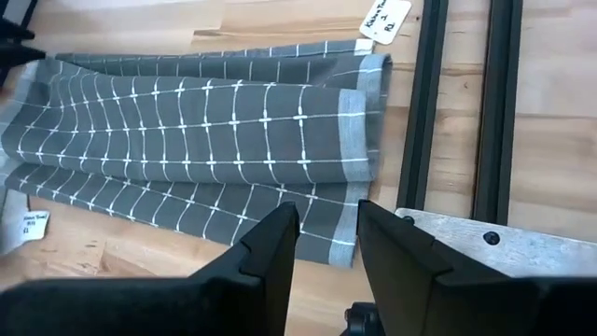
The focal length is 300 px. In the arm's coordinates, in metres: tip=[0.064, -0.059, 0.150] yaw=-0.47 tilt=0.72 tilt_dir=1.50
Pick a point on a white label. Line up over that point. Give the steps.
White label: pixel (386, 19)
Spot straight below the gripper: (369, 241)
Error right in the image ≈ 0.031 m
Error up in the image ≈ 0.213 m
Image right, in the arm's axes = (cos(yaw), sin(yaw)) = (cos(-0.47), sin(-0.47)) = (0.892, -0.453)
Image up, in the arm's axes = (-sin(yaw), cos(yaw)) = (0.453, 0.892)
Move = error right × image right + error up × image up = 0.031 × (0.892, -0.453) + 0.213 × (0.453, 0.892) = (0.124, 0.176) m
Target = tip + move = (0.064, -0.059) + (0.124, 0.176) = (0.188, 0.117) m
Distance to move = √(0.124² + 0.176²) = 0.215 m
Lined up before the move (within 0.02 m)? 0.215 ≥ 0.02, so no
